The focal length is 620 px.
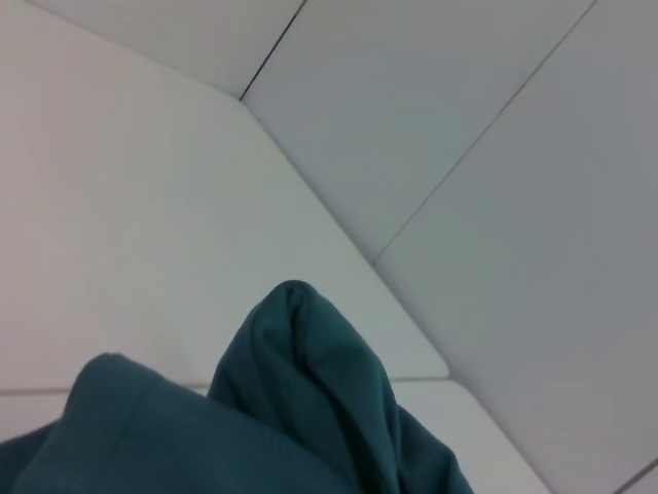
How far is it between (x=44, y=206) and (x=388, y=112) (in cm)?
51.8

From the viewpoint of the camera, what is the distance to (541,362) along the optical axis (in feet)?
2.278

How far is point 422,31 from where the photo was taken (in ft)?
2.810

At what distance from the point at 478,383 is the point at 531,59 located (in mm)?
389

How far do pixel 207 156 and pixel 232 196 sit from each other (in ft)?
0.249

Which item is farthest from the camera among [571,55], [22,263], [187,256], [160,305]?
[571,55]

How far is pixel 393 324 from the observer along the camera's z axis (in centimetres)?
74.1

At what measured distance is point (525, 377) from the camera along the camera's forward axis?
2.307 ft

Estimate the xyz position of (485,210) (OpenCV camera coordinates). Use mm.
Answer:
(198, -50, 762)

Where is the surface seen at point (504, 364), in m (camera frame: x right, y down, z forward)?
(0.208, 0.130, 0.721)

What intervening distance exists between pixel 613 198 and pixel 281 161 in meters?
0.472

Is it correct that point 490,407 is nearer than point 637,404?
No

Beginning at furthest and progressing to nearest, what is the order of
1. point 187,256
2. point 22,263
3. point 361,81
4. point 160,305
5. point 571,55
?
1. point 361,81
2. point 571,55
3. point 187,256
4. point 160,305
5. point 22,263

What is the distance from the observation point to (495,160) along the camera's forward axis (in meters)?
0.764

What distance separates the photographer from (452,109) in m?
0.811

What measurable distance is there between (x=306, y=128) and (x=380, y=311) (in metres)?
0.353

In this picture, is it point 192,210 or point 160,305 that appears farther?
point 192,210

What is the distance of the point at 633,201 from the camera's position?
657mm

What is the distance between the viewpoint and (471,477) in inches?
22.86

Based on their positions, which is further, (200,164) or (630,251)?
(200,164)

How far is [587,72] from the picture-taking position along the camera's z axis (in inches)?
27.84

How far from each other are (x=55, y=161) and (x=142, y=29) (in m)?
0.409

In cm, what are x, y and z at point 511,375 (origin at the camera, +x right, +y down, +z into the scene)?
(21.4, 14.0, 71.4)
